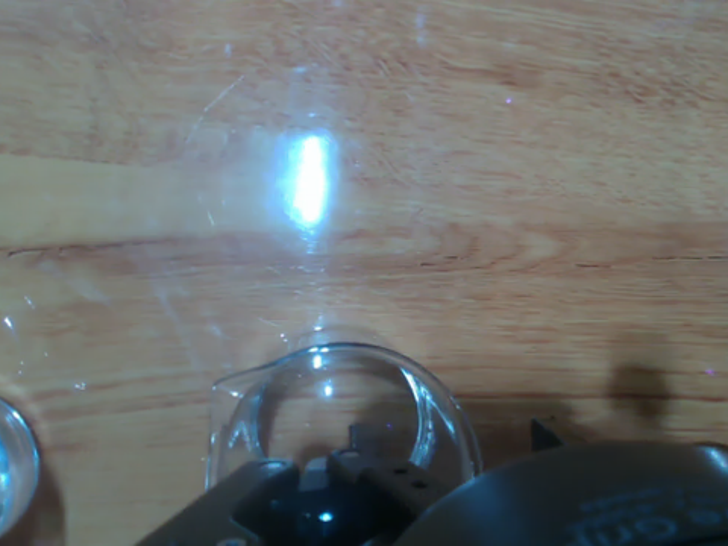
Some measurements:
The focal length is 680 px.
Seen from the camera, the spot at (610, 335) lies at a depth of 0.326 metres.
The estimated distance from the spot at (610, 335) to the spot at (692, 410) is 0.051 metres.
The spot at (387, 185) is at a depth of 0.323 metres.
